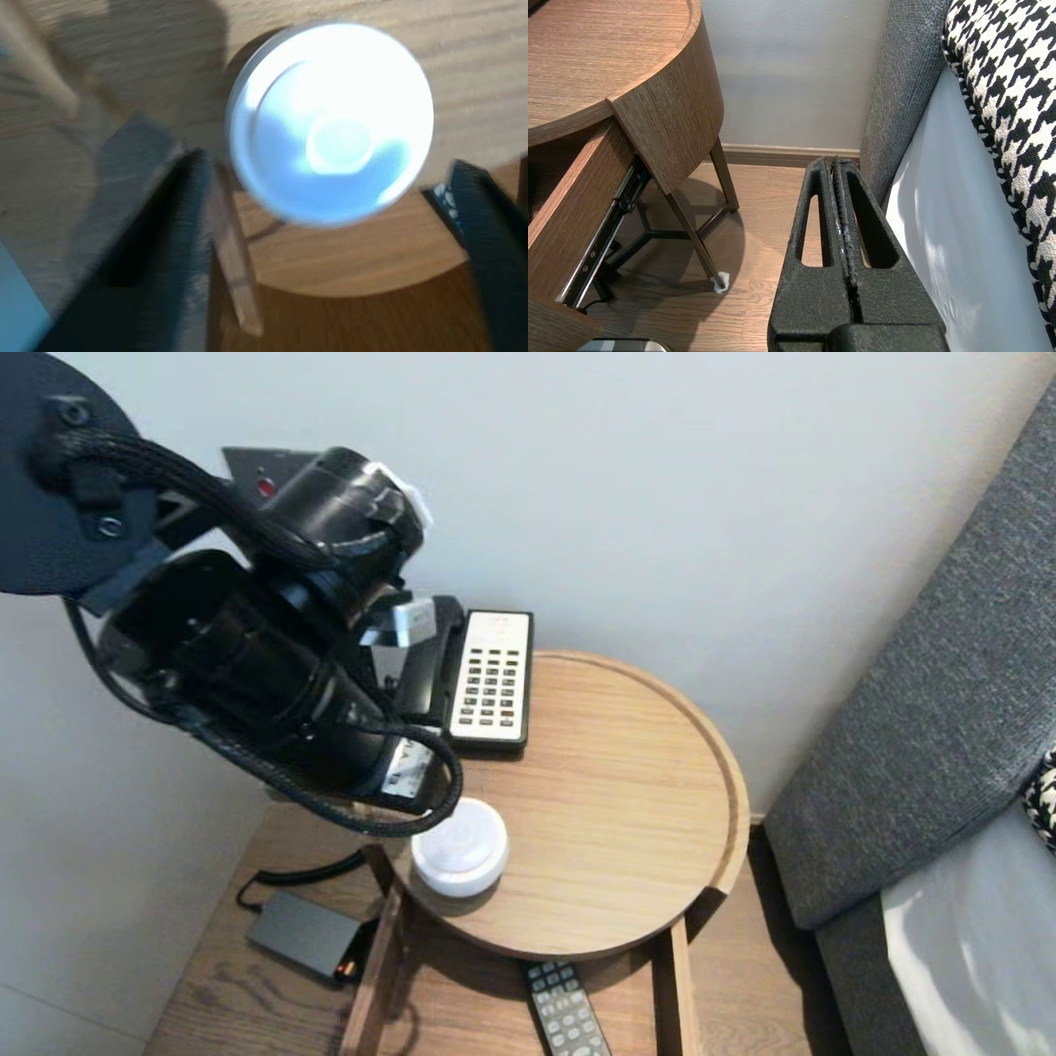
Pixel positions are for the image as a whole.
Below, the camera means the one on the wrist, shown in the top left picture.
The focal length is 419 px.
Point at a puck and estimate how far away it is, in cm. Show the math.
Pixel: (329, 123)
Opposite edges: (228, 146), (432, 103)
Span in the image = √((432 − 228)² + (146 − 103)²) = 208 px
Actual span ≈ 7.4 cm
Depth = focal length × actual span ÷ span in the image = 419 × 7.4 ÷ 208 = 14.9 cm
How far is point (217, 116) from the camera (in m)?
0.20
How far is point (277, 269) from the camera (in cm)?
36.7
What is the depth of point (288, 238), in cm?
35.5
